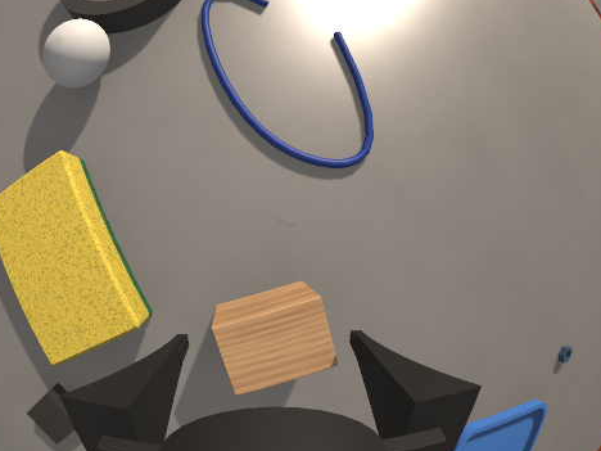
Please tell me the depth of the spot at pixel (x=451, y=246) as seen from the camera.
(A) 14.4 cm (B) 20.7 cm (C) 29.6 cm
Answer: B
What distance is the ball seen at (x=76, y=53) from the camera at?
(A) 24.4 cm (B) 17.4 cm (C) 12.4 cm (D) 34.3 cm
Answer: C
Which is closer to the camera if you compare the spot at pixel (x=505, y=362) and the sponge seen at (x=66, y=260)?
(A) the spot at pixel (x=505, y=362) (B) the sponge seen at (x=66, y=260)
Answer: B
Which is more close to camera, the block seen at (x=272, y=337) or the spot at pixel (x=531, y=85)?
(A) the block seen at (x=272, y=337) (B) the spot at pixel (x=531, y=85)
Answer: A
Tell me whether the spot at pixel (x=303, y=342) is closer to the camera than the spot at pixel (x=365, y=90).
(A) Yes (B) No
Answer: A
